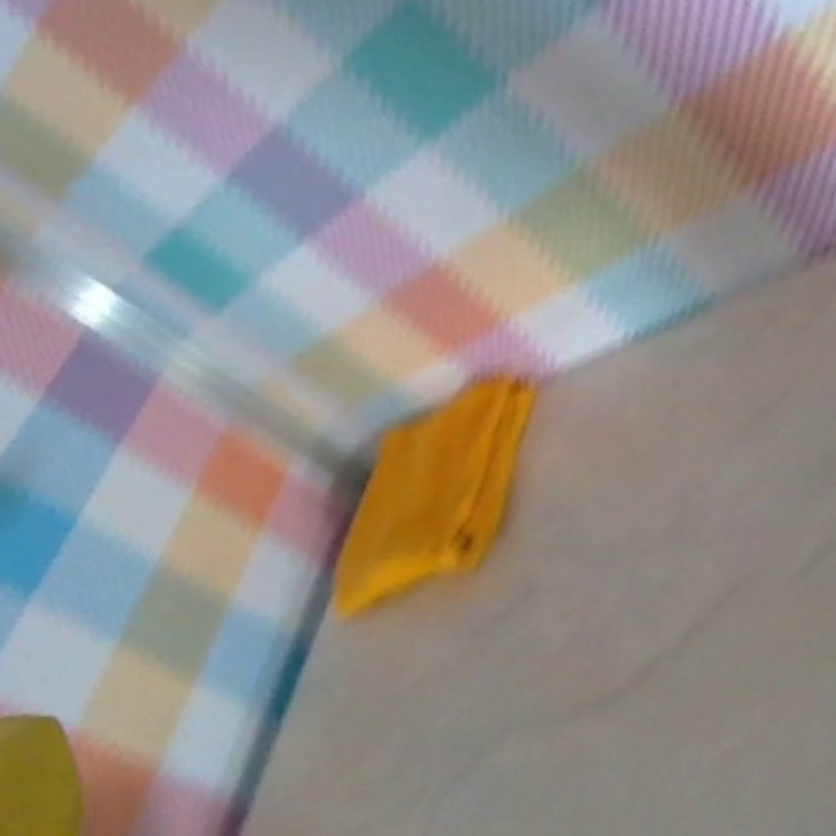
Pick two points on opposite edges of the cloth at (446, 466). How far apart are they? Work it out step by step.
Real size ≈ 21.8 cm
Edges: (399, 593), (477, 384)
Size in pixels = sqrt((477 - 399)^2 + (593 - 384)^2) = 223 px
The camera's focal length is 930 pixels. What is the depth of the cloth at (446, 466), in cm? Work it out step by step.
Distance = focal length * real size / size in pixels = 930 * 21.8 / 223 = 90.9 cm
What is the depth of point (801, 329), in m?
0.666
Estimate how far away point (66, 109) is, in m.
0.778
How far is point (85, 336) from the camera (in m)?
0.944
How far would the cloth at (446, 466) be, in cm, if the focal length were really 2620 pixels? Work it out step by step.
Distance = focal length * real size / size in pixels = 2620 * 21.8 / 223 = 256.1 cm
